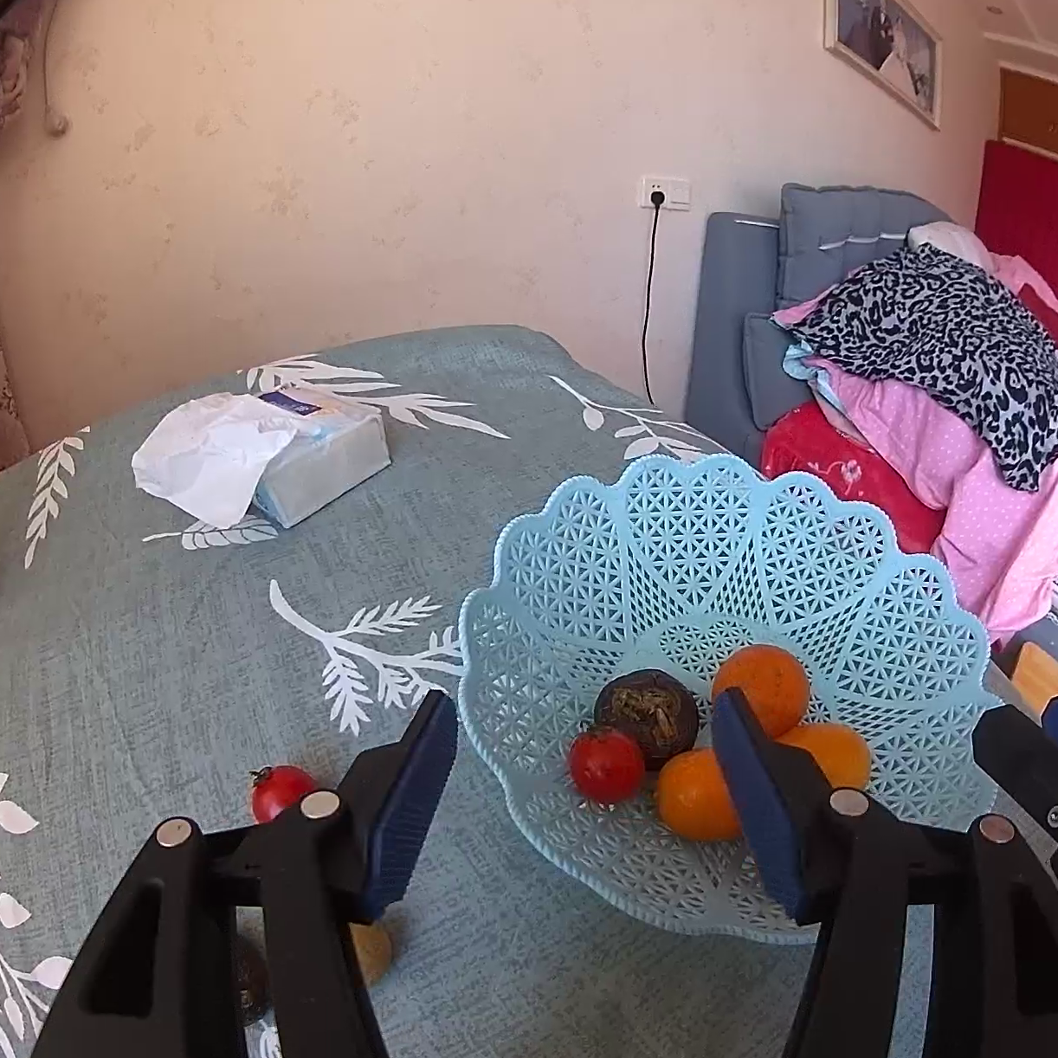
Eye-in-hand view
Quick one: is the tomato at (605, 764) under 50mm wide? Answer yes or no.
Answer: Yes
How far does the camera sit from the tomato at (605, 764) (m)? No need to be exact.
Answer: 0.17m
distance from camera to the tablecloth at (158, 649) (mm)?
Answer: 211mm
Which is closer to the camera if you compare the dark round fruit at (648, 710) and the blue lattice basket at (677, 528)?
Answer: The dark round fruit
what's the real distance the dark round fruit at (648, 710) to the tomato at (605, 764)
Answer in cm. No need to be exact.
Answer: 3cm
